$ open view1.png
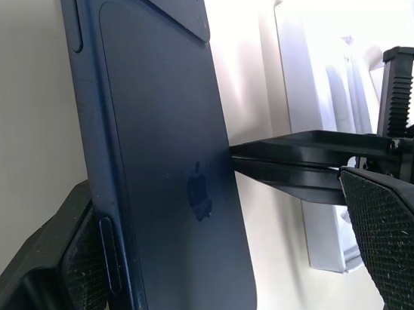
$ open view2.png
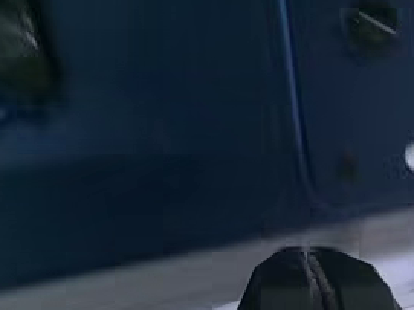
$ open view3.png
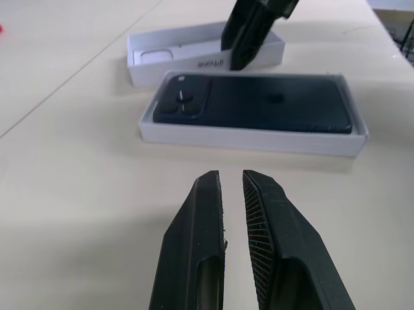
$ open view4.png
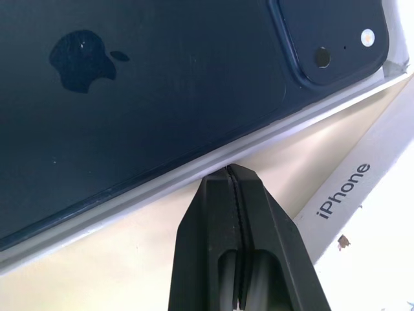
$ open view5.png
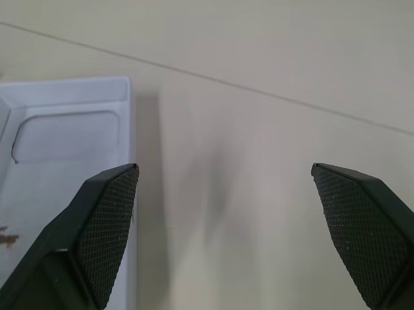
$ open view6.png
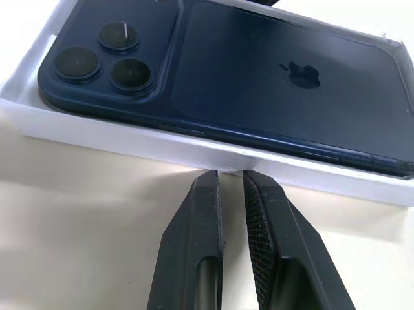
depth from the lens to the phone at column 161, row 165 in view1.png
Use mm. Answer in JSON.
{"estimate_mm": 84}
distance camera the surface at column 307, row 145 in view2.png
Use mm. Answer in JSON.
{"estimate_mm": 146}
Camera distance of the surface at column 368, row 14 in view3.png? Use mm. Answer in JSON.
{"estimate_mm": 407}
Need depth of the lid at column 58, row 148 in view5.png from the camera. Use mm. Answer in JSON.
{"estimate_mm": 195}
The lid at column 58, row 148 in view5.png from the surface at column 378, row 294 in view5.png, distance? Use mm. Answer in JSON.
{"estimate_mm": 207}
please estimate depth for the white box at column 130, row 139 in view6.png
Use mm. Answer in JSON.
{"estimate_mm": 89}
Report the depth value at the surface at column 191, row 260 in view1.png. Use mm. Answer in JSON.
{"estimate_mm": 91}
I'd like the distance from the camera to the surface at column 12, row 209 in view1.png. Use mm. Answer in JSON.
{"estimate_mm": 82}
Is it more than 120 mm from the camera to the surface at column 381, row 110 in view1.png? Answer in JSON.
{"estimate": true}
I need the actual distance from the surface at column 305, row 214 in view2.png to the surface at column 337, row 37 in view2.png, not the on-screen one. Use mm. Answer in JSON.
{"estimate_mm": 44}
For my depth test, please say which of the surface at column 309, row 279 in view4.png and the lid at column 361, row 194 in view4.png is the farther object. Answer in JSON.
{"estimate": "lid at column 361, row 194 in view4.png"}
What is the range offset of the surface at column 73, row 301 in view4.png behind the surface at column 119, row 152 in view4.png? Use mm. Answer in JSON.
{"estimate_mm": 27}
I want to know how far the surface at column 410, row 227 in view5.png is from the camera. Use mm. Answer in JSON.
{"estimate_mm": 58}
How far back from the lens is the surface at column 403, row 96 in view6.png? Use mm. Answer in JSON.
{"estimate_mm": 124}
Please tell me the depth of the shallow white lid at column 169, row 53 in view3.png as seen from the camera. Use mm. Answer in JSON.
{"estimate_mm": 343}
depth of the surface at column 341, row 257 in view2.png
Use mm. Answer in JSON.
{"estimate_mm": 86}
